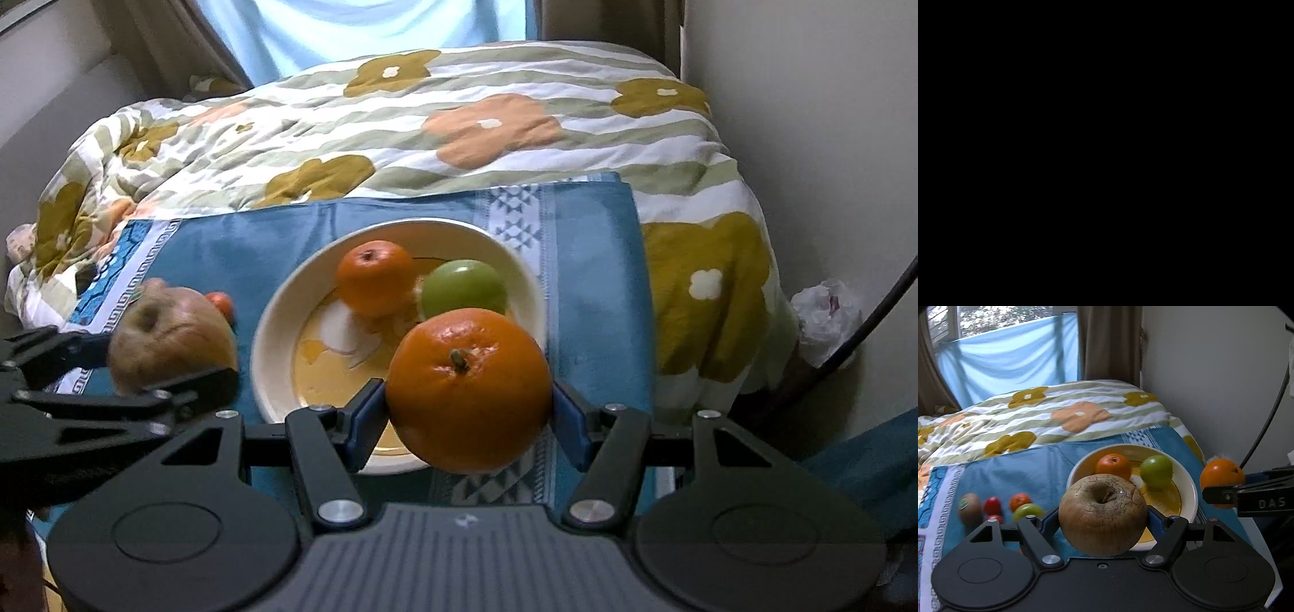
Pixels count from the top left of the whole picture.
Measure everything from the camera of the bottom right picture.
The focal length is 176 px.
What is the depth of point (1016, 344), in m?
1.043
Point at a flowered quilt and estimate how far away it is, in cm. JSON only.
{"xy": [1058, 412], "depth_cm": 85.5}
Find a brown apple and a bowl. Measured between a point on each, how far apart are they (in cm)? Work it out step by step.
Brown apple: pixel (1103, 514), depth ~ 11.2 cm
Bowl: pixel (1191, 491), depth ~ 25.1 cm
Offset in the image plane ~ 14.0 cm
Depth offset = 25.1 - 11.2 = 13.9 cm
Distance = sqrt(offset in the image plane**2 + depth offset**2) = sqrt(14.0**2 + 13.9**2) = 19.7 cm
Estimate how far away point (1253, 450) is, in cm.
42.2
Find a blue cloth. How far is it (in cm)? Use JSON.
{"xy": [1011, 470], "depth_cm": 32.0}
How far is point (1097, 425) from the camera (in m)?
0.788
